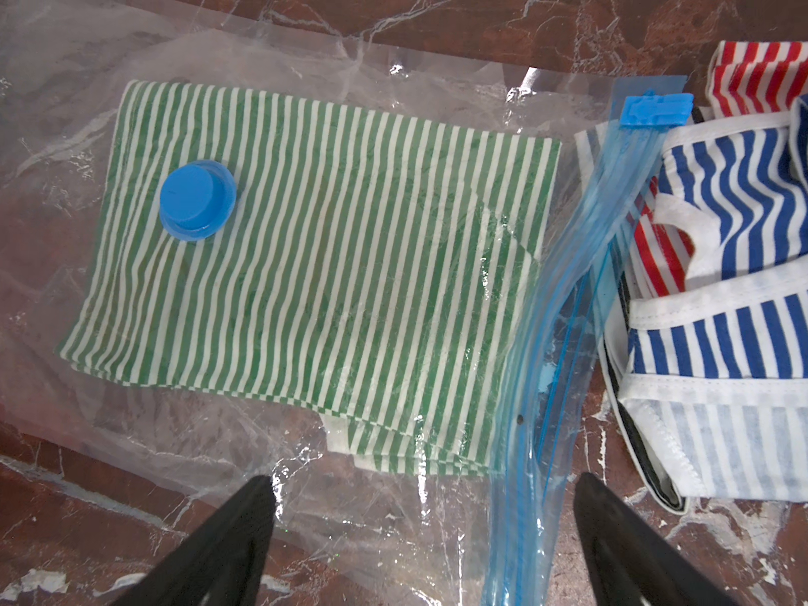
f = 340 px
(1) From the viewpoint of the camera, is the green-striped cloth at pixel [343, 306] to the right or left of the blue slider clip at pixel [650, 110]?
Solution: Left.
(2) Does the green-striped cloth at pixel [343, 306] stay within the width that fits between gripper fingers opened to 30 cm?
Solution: Yes.
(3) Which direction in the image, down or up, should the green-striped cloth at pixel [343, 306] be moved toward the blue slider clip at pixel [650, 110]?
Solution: Up.
